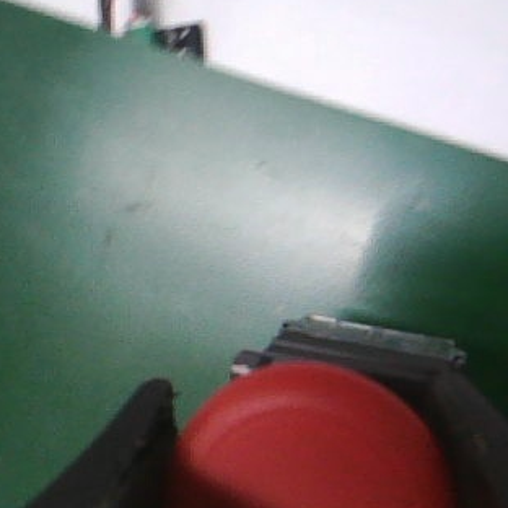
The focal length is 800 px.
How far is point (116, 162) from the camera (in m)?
0.21
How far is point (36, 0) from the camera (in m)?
0.30
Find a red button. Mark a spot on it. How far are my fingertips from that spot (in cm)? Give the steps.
Where the fingertips would meet: pixel (316, 440), depth ≈ 11.7 cm
Red button: pixel (313, 507), depth ≈ 9.0 cm
Forward = object depth - fingertip depth = 9.0 - 11.7 = -2.7 cm
Right of the fingertips ≈ -0.1 cm
Down from the fingertips ≈ 0.0 cm
Total distance = √(forward² + right² + down²) = √((-2.7)² + (-0.1)² + 0.0²) = 2.7 cm
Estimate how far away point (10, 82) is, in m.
0.22
